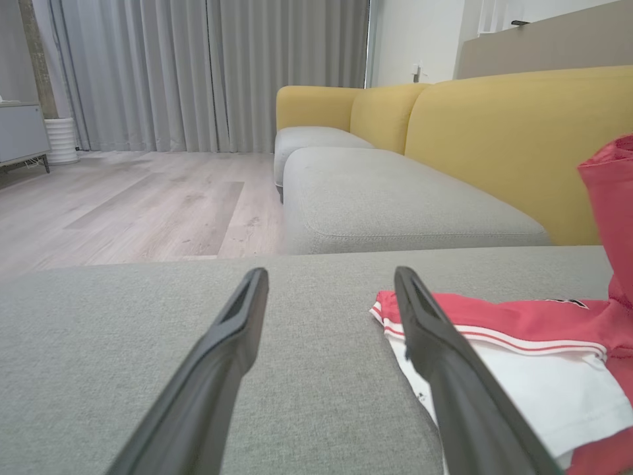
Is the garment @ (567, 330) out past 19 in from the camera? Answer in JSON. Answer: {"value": false}
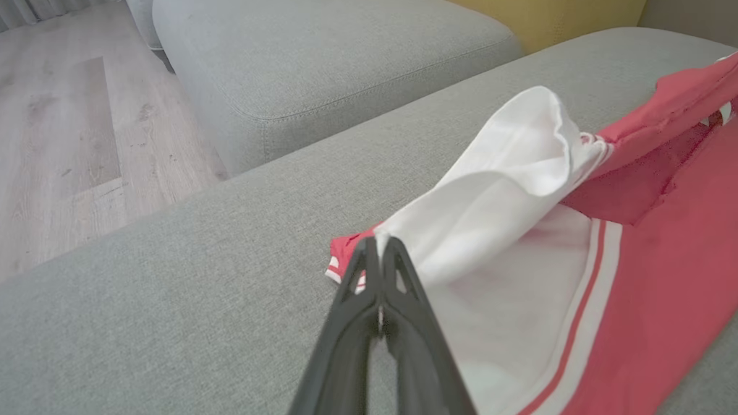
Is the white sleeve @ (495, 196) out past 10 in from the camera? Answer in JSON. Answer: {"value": false}
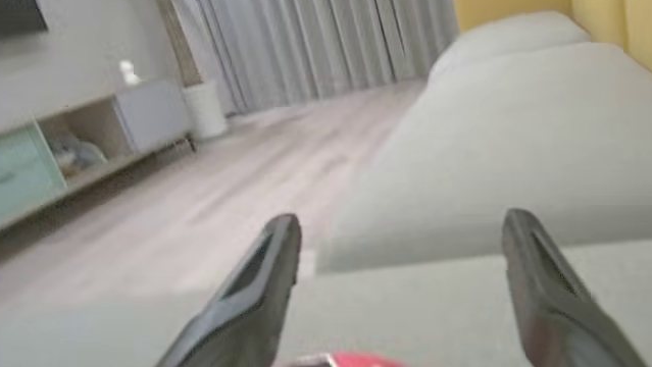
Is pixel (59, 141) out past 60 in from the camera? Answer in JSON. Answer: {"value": true}
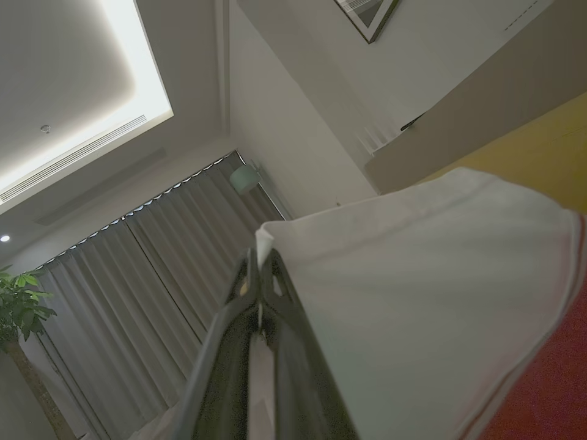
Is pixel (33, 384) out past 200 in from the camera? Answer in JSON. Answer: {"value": false}
